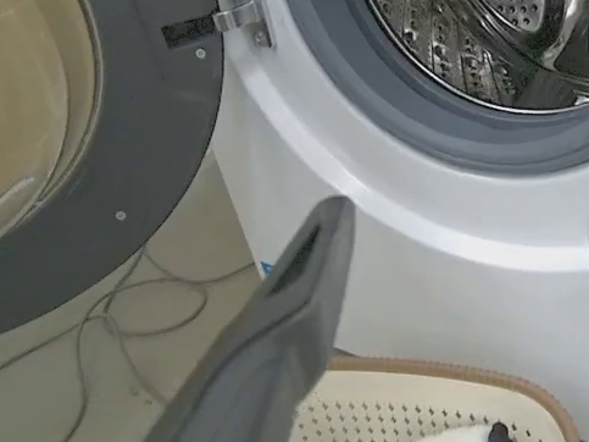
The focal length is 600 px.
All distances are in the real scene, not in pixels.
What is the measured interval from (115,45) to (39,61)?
5.2 cm

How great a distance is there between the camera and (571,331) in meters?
0.472

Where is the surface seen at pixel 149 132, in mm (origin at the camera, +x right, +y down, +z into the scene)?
(-114, -74, 533)

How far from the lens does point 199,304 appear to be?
964 millimetres

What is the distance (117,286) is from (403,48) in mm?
678

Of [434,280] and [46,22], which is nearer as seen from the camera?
[46,22]

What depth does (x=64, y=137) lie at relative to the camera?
502 millimetres

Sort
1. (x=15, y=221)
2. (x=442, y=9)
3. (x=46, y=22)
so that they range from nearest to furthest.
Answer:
(x=46, y=22) → (x=15, y=221) → (x=442, y=9)

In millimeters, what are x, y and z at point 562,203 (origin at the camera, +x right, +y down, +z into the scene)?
(201, -13, 426)

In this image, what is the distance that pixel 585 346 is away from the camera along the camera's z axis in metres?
0.470

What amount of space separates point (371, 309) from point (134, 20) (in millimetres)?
352

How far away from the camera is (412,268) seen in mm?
560

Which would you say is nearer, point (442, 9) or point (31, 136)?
point (31, 136)

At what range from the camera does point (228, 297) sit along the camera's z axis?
956 mm

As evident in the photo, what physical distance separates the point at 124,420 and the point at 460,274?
1.598 ft

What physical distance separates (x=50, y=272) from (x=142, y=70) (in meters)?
0.187

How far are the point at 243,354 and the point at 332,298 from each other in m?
0.018

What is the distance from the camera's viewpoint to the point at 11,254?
1.787 feet

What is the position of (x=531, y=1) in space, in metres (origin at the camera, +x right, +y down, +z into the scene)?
(0.298, -0.285, 0.713)

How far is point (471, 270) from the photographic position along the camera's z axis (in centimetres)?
50.9

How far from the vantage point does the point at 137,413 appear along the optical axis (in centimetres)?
81.3

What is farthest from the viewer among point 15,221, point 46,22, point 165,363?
point 165,363

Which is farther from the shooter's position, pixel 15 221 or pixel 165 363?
pixel 165 363
